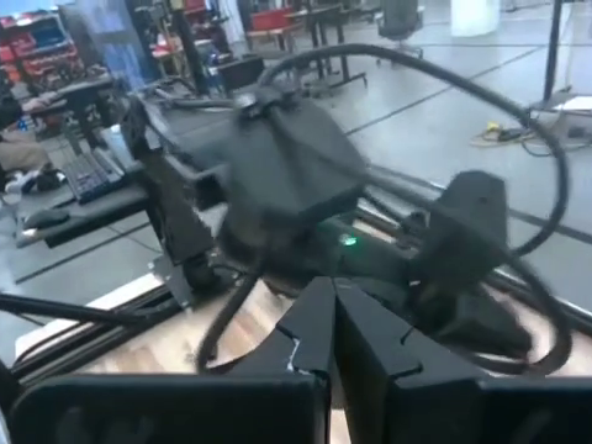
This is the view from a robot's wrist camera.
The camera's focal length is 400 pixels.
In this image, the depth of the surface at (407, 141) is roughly 3.48 m.
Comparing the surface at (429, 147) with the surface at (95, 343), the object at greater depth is the surface at (429, 147).
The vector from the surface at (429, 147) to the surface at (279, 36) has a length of 2.93 m.
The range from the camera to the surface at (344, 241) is 0.25 m.
